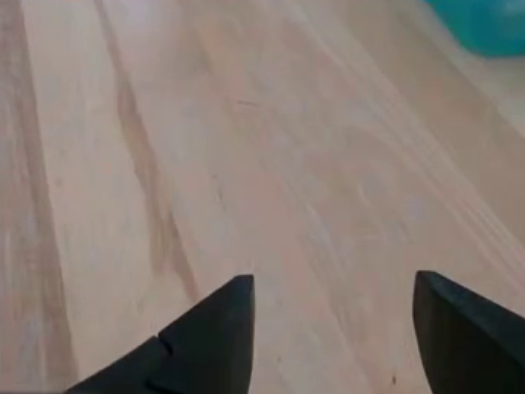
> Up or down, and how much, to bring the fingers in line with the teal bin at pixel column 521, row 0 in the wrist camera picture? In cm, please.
6.8 cm up
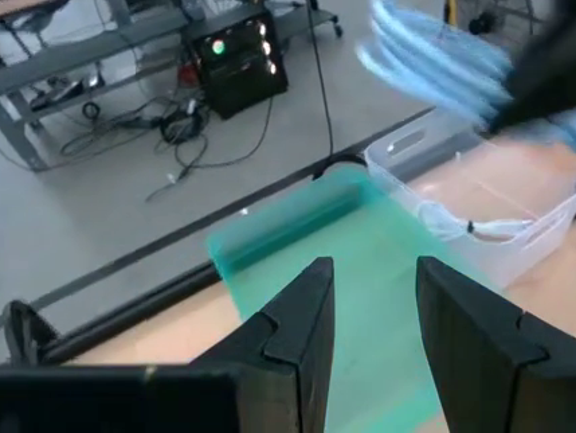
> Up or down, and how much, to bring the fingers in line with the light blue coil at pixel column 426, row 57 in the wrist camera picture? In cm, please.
4.7 cm up
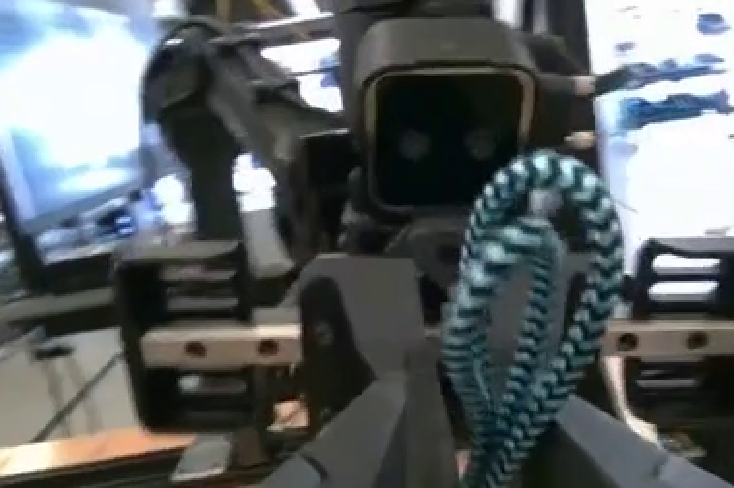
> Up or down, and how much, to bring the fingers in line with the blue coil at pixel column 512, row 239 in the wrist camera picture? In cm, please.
3.3 cm up
